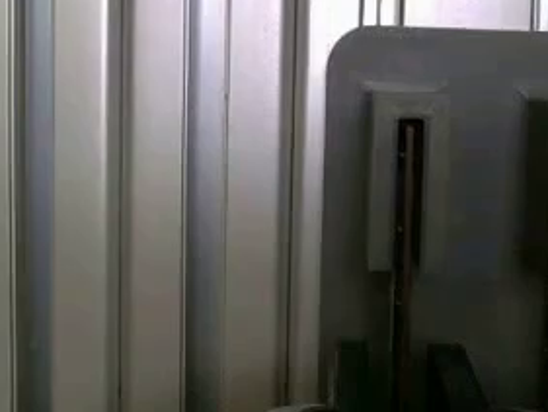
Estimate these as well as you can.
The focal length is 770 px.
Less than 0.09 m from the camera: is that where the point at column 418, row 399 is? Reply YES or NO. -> NO
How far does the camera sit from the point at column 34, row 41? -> about 0.178 m
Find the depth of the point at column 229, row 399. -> about 0.186 m
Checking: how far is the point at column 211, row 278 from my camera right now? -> about 0.183 m
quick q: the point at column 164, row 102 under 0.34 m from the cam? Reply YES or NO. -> YES
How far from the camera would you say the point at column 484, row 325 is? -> about 0.170 m
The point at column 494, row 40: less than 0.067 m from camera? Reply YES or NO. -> NO
